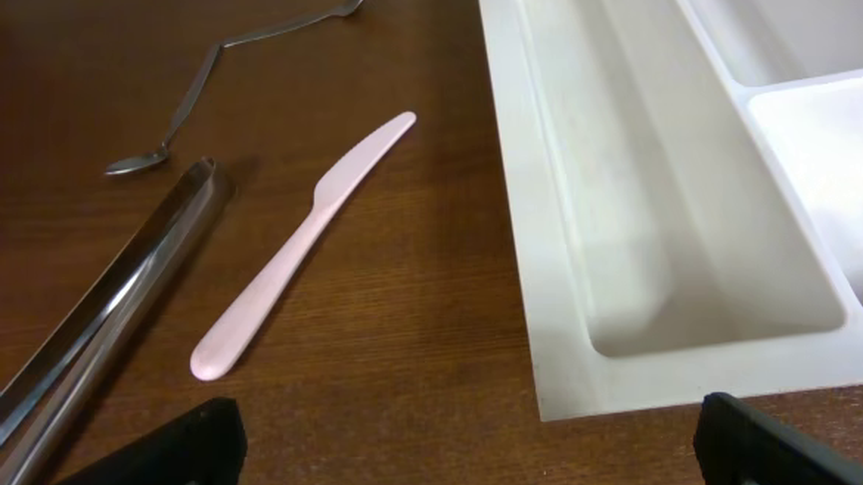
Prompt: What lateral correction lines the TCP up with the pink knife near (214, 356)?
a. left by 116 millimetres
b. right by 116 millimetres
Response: a

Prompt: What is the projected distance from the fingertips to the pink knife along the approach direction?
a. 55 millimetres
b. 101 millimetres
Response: b

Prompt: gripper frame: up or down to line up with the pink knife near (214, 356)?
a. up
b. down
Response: b

